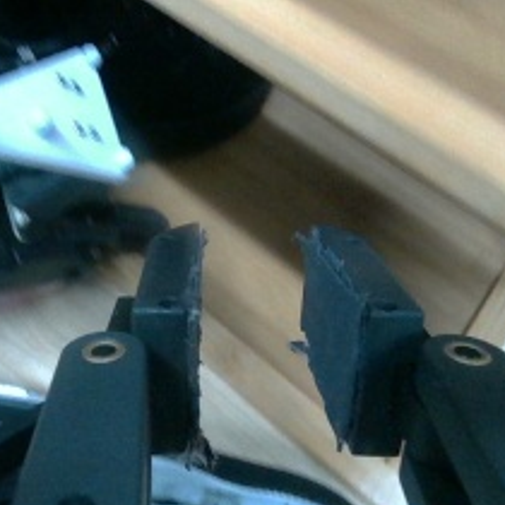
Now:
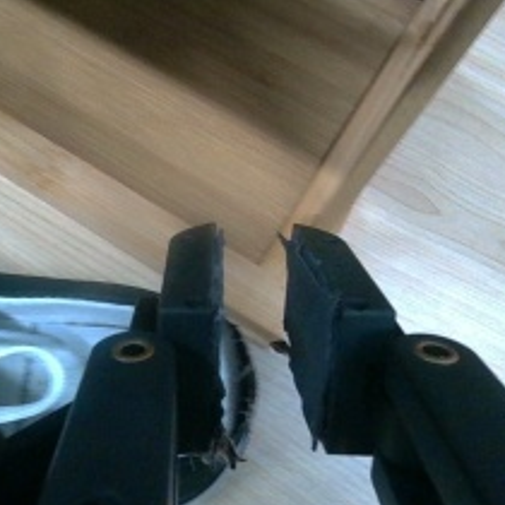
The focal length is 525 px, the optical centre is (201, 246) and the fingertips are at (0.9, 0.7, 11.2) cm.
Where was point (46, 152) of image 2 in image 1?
[230, 344]
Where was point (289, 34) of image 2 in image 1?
[408, 261]
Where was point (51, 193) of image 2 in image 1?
[232, 378]
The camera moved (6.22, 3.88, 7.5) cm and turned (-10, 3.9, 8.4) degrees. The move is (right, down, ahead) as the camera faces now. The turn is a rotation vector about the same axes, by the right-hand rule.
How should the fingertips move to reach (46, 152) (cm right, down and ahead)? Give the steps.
Same point in image 1: (230, 344)
Lens distortion: small
Corrected for the turn = (230, 344) rotated by (10, -3.9, -8.4) degrees = (201, 249)
Parallax in x = 201 - 46 = 155 px
Pixels from centre = 201 - 201 = 0 px
Depth = (focal length · move right - pixels from centre · move ahead) / parallax = (525 · 6.22 - 0 · 7.5) / 155 = (3265.5 - 0) / 155 = 3265.5 / 155 = 21.1 cm
Right of the camera = (x - centre x) · depth / focal length = (46 - 201) · 21.1 / 525 = -6.2 cm
Down from the camera = (y - centre y) · depth / focal length = (152 - 246) · 21.1 / 525 = -3.8 cm
From the fingertips = (right, down, depth) - fingertips = (-6.2, -3.8, 21.1) - (0.9, 0.7, 11.2) = (-7.1, -4.5, 9.9) cm
If I closed now, would that point be between the fingertips? no
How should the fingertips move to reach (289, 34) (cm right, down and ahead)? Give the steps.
Same point in image 1: (408, 261)
Lens distortion: small
Corrected for the turn = (408, 261) rotated by (10, -3.9, -8.4) degrees = (364, 142)
Parallax in y = 142 - 34 = 108 px
Pixels from centre = 142 - 246 = -104 px
Depth = (focal length · move down - pixels from centre · move ahead) / parallax = (525 · 3.88 - (-104) · 7.5) / 108 = (2037 - (-780)) / 108 = 2817 / 108 = 26.1 cm
Right of the camera = (x - centre x) · depth / focal length = (289 - 201) · 26.1 / 525 = 4.4 cm
Down from the camera = (y - centre y) · depth / focal length = (34 - 246) · 26.1 / 525 = -10.5 cm
From the fingertips = (right, down, depth) - fingertips = (4.4, -10.5, 26.1) - (0.9, 0.7, 11.2) = (3.5, -11.2, 14.9) cm
If I closed now, would that point be between the fingertips? no
